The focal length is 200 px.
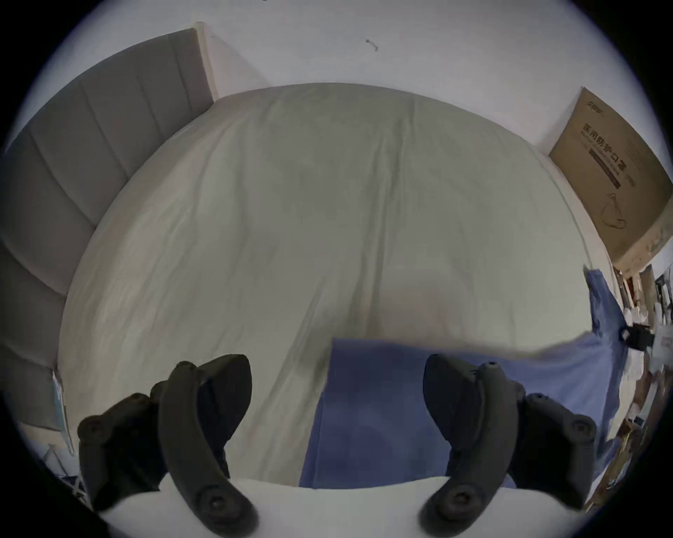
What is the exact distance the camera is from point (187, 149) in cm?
27.7

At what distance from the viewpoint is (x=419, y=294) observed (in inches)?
6.08

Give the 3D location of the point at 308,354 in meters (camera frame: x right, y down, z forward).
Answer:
(-0.020, 0.060, 0.132)

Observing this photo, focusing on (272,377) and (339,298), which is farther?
(339,298)

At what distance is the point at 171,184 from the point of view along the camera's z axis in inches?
8.79

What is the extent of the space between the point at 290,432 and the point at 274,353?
59 mm

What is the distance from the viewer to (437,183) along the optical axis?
22.3 cm

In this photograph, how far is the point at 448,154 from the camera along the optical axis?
0.867ft

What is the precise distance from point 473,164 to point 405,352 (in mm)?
331

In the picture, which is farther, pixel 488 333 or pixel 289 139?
pixel 289 139

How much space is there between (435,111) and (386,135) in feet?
0.97

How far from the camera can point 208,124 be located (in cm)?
33.5

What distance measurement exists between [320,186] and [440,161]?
0.20 m

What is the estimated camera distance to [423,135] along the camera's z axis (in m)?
0.29

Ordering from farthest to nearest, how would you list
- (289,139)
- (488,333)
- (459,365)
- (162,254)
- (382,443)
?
(289,139)
(162,254)
(488,333)
(382,443)
(459,365)

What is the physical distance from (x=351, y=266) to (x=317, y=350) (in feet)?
0.24

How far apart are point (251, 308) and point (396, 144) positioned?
300 mm

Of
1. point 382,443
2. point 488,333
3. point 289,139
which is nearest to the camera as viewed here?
point 382,443

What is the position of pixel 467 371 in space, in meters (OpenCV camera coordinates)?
(0.055, 0.043, 0.065)

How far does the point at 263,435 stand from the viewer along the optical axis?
10.2 centimetres

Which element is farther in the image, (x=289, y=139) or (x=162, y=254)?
(x=289, y=139)

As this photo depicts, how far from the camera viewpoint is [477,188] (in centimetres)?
22.8

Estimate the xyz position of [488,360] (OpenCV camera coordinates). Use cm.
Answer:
(12.9, 7.7, 12.6)
